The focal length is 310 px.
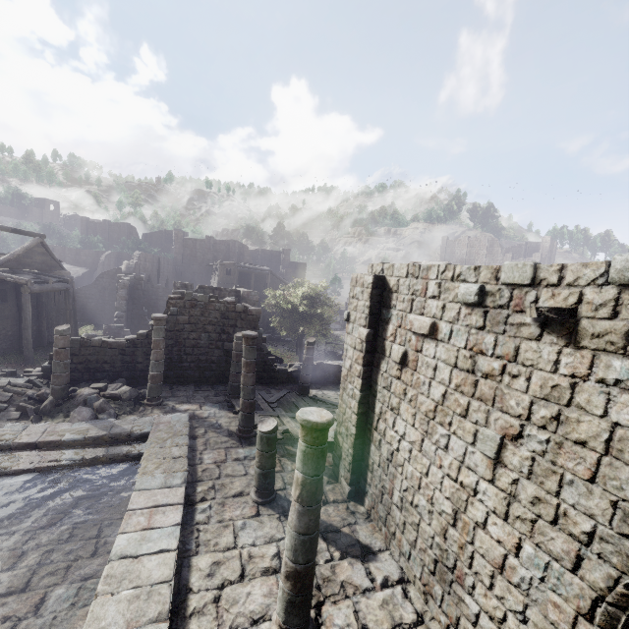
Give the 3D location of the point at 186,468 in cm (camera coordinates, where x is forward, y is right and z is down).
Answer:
(905, -369, 443)

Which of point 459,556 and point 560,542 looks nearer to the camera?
point 560,542

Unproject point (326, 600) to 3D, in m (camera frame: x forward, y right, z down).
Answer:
(6.18, 0.24, 5.63)

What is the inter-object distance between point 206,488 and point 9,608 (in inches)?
160

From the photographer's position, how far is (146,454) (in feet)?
31.2

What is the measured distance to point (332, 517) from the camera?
27.6ft

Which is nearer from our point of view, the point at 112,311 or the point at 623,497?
the point at 623,497

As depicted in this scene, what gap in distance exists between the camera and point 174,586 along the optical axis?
6051mm

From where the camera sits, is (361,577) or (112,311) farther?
(112,311)

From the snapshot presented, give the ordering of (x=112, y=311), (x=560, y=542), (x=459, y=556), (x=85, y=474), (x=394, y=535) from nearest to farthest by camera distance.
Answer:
(x=560, y=542), (x=459, y=556), (x=394, y=535), (x=85, y=474), (x=112, y=311)

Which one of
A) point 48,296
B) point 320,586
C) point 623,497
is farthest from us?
point 48,296

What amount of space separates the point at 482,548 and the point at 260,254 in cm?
6461

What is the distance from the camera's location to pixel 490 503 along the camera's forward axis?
524cm

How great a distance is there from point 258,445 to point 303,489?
3.69m

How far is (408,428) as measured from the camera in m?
7.25

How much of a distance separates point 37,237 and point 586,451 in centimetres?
3178

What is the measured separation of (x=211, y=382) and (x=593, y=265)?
16704 mm

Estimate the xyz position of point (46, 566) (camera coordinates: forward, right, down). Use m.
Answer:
(6.43, -5.48, 5.15)

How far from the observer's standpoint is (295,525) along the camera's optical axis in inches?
205

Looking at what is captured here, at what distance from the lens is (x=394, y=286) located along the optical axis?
8.09m

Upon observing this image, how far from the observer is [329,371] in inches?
775

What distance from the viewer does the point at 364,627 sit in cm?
579

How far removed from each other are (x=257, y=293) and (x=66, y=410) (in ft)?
45.6
